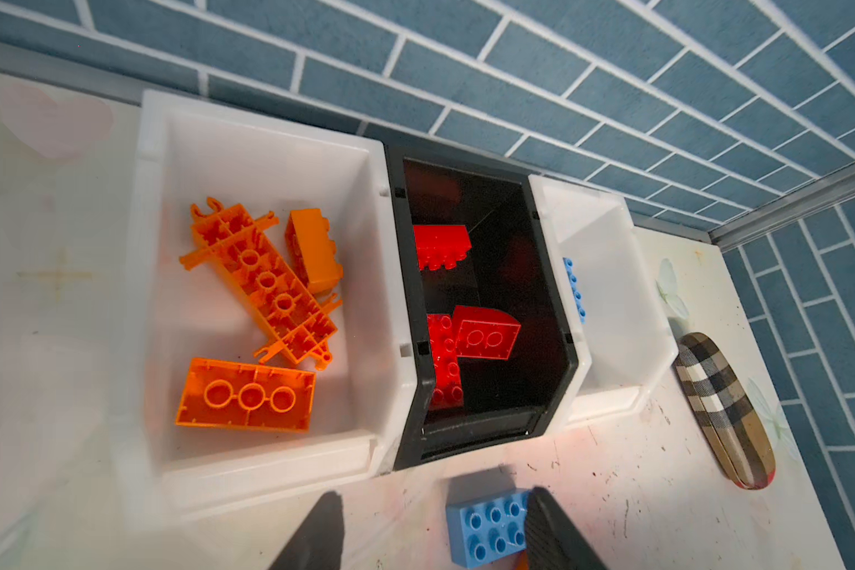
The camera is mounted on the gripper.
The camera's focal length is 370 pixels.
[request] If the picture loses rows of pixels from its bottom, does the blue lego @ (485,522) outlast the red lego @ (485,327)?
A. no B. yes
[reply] A
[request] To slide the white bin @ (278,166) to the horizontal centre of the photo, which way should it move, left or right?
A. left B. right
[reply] B
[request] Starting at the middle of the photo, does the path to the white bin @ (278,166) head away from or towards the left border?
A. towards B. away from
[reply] A
